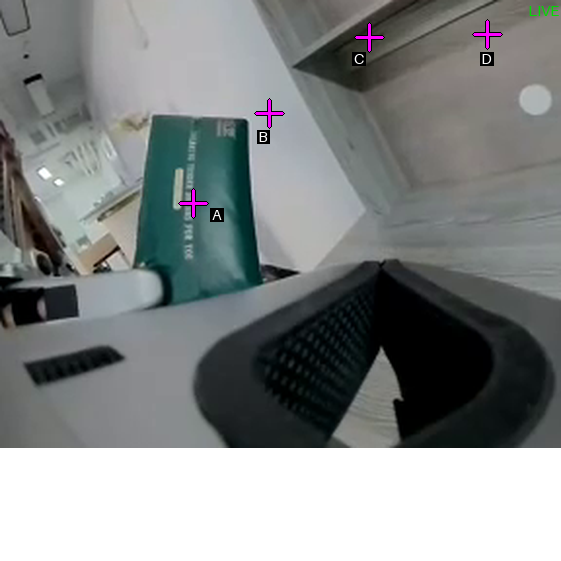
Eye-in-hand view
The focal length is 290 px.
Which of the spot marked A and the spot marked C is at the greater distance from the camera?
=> the spot marked C
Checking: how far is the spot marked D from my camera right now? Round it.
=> 11 inches
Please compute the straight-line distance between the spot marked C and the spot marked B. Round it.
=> 16 inches
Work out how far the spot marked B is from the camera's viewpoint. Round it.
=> 31 inches
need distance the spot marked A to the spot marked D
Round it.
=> 17 inches
